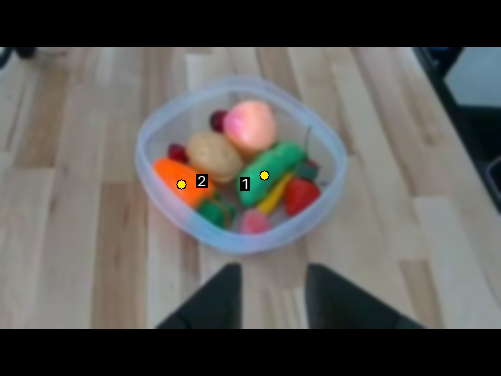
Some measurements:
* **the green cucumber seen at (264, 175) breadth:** 28 mm.
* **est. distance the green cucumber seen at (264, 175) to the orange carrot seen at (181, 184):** 73 mm.
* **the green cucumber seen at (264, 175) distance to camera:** 350 mm.
